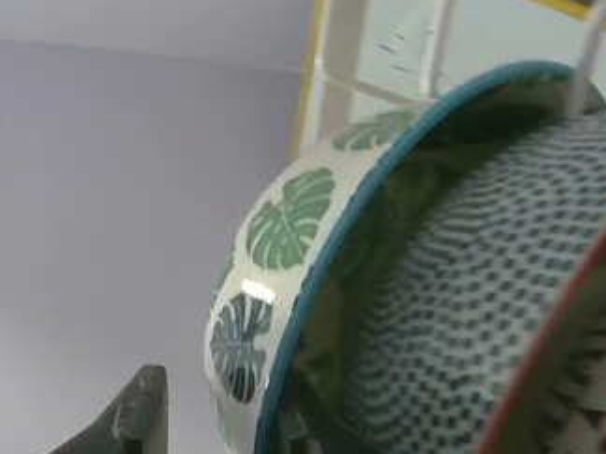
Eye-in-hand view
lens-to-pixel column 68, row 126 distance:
0.67 meters
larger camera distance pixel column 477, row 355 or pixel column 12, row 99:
Pixel column 12, row 99
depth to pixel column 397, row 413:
0.11 meters
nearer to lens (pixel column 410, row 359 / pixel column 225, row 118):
Pixel column 410, row 359
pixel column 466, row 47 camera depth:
0.46 meters
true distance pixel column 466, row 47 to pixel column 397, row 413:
0.39 meters
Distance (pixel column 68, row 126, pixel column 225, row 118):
0.15 meters
